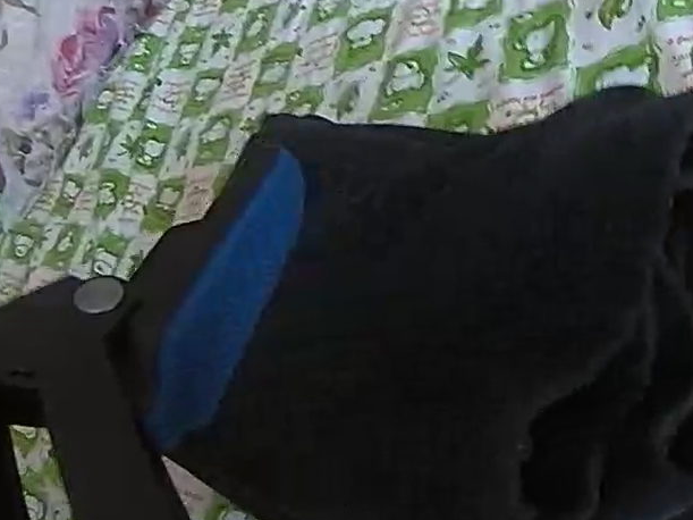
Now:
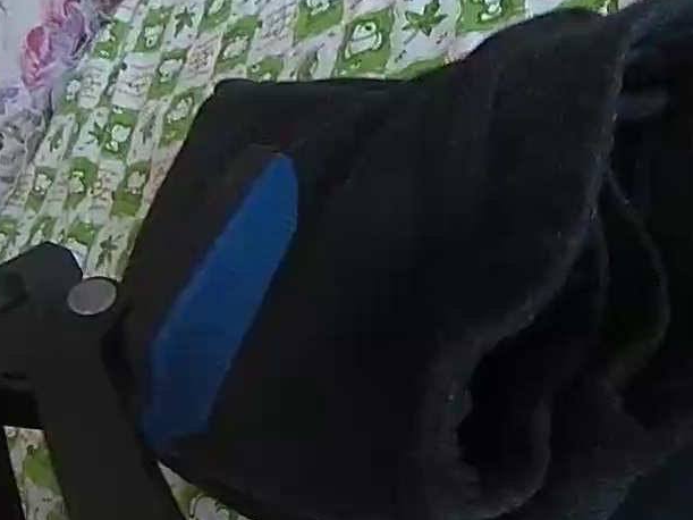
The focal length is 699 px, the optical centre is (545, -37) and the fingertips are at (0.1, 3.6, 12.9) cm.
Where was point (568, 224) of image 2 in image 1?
[627, 297]
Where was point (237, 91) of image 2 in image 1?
[286, 129]
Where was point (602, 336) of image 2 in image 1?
[648, 392]
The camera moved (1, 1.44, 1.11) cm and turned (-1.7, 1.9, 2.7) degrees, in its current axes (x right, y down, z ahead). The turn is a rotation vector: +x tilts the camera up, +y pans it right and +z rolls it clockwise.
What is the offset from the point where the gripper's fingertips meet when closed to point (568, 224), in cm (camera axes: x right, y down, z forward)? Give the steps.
In image 1: (627, 297)
Lens distortion: too large to triangulate
Depth by eye ≈ 11.2 cm
Right of the camera ≈ 0.4 cm
Down from the camera ≈ 4.4 cm
Offset = (right, down, depth) − fingertips = (0.4, 4.4, 11.2) − (0.1, 3.6, 12.9) = (0.3, 0.8, -1.7) cm
Would the fingertips close on that exact spot? yes
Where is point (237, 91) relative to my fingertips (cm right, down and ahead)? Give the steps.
In image 1: (286, 129)
Lens distortion: too large to triangulate
Depth by eye ≈ 26.2 cm
Right of the camera ≈ -12.5 cm
Down from the camera ≈ 5.2 cm
Offset = (right, down, depth) − fingertips = (-12.5, 5.2, 26.2) − (0.1, 3.6, 12.9) = (-12.6, 1.6, 13.3) cm
Would the fingertips close on that exact spot? no
